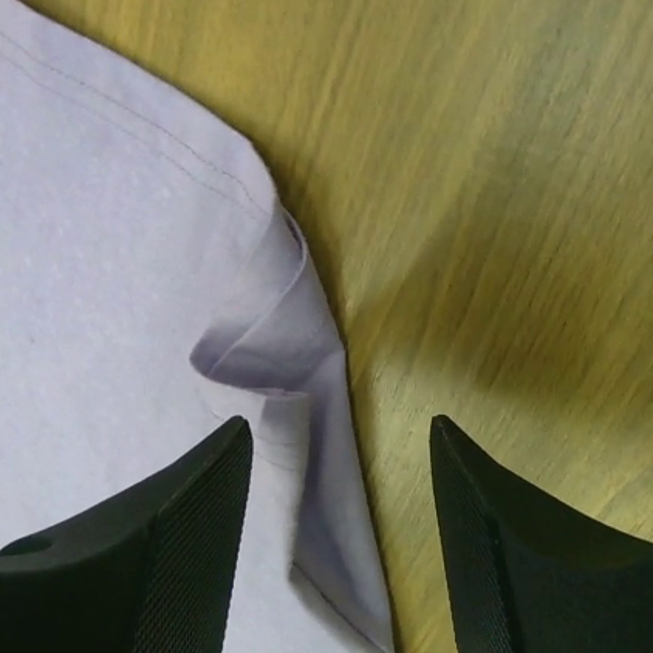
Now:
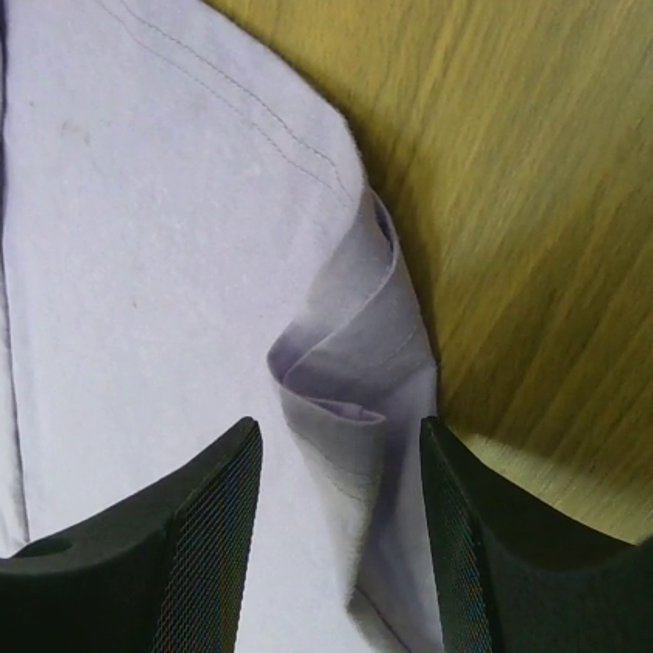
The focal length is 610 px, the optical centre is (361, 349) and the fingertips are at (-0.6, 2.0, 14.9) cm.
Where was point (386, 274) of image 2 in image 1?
[298, 268]
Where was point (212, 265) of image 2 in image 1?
[121, 288]
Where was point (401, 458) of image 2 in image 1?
[322, 433]
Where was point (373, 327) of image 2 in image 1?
[289, 317]
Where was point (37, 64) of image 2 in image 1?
out of view
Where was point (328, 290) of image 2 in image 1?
[248, 288]
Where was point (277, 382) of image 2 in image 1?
[203, 379]
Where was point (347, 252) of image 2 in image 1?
[264, 253]
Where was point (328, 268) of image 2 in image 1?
[246, 270]
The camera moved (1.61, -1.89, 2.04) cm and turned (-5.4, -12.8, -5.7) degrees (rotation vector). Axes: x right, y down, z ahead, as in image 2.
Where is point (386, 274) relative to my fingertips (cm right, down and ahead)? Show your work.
In image 1: (298, 268)
Lens distortion: small
Corrected for the turn = (298, 268) rotated by (5.4, 12.8, 5.7) degrees = (446, 209)
Disparity in y = 209 - 274 = -65 px
Pixels from centre = 209 - 349 = -140 px
Depth = (focal length · move down - pixels from centre · move ahead) / disparity = (610 · (-1.89) - (-140) · 2.04) / (-65) = (-1152.9 - (-285.6)) / (-65) = -867.3 / (-65) = 13.3 cm
Right of the camera = (x - centre x) · depth / focal length = (386 - 361) · 13.3 / 610 = 0.5 cm
Down from the camera = (y - centre y) · depth / focal length = (274 - 349) · 13.3 / 610 = -1.6 cm
Offset = (right, down, depth) - fingertips = (0.5, -1.6, 13.3) - (-0.6, 2.0, 14.9) = (1.1, -3.6, -1.6) cm
If I closed now, would that point be between the fingertips? no
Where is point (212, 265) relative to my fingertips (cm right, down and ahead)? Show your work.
In image 1: (121, 288)
Lens distortion: small
Corrected for the turn = (121, 288) rotated by (5.4, 12.8, 5.7) degrees = (275, 218)
Disparity in x = 275 - 212 = 63 px
Pixels from centre = 275 - 361 = -86 px
Depth = (focal length · move right - pixels from centre · move ahead) / disparity = (610 · 1.61 - (-86) · 2.04) / 63 = (982.1 - (-175.44)) / 63 = 1157.54 / 63 = 18.4 cm
Right of the camera = (x - centre x) · depth / focal length = (212 - 361) · 18.4 / 610 = -4.5 cm
Down from the camera = (y - centre y) · depth / focal length = (265 - 349) · 18.4 / 610 = -2.5 cm
Offset = (right, down, depth) - fingertips = (-4.5, -2.5, 18.4) - (-0.6, 2.0, 14.9) = (-3.9, -4.5, 3.5) cm
If I closed now, would that point be between the fingertips? no
